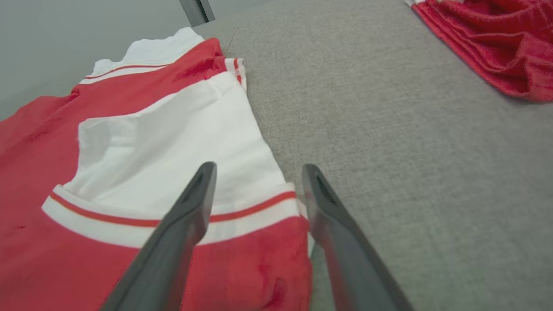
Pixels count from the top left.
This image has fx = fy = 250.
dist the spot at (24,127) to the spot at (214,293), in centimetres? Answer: 26.1 centimetres
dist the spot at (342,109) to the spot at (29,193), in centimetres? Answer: 23.3 centimetres
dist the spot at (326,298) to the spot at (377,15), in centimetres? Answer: 23.0 centimetres
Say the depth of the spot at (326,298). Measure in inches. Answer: Maybe 3.9 inches.
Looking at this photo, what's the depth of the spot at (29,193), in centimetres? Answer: It's about 16.6 centimetres away.
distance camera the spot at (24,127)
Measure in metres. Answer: That's 0.215 metres.
